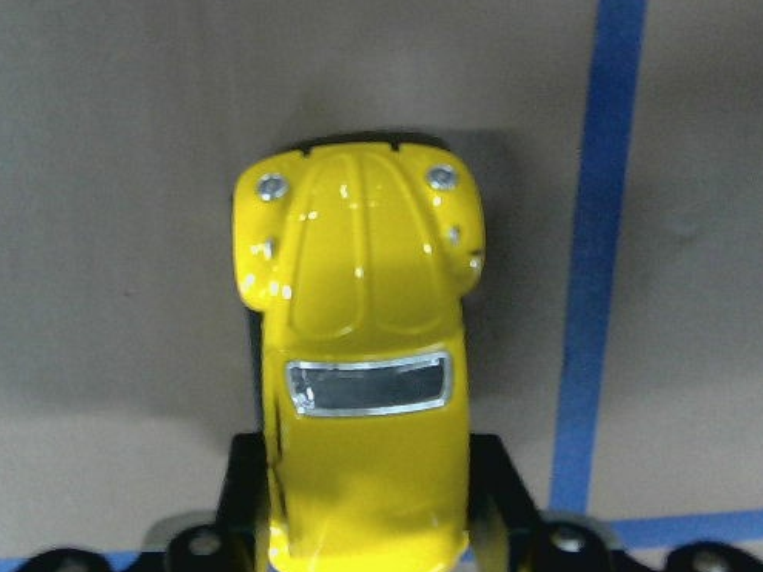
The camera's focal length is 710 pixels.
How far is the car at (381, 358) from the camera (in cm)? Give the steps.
Physical size ≈ 3.9 cm
Opposite edges: (261, 358), (467, 358)
Size in the image = 467 − 261 = 206 px
Distance = focal length × physical size / size in the image = 710 × 3.9 / 206 = 13.4 cm
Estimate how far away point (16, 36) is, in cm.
13.6
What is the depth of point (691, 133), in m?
0.15
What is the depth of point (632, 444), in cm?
17.6
